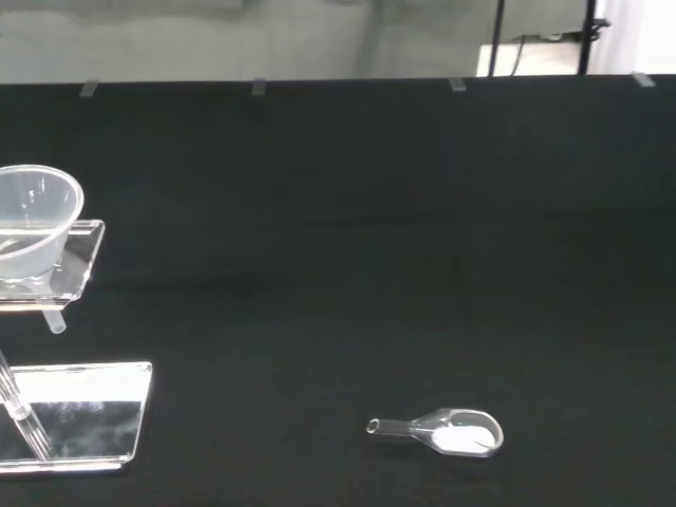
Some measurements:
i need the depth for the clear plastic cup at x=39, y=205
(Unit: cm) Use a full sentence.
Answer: Seen from the camera, the clear plastic cup at x=39, y=205 lies at a depth of 42.4 centimetres.
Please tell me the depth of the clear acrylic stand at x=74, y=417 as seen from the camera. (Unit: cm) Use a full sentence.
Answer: The camera is separated from the clear acrylic stand at x=74, y=417 by 53.1 centimetres.
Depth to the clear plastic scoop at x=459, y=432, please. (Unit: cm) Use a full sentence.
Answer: From the lens, the clear plastic scoop at x=459, y=432 is about 51.9 centimetres away.
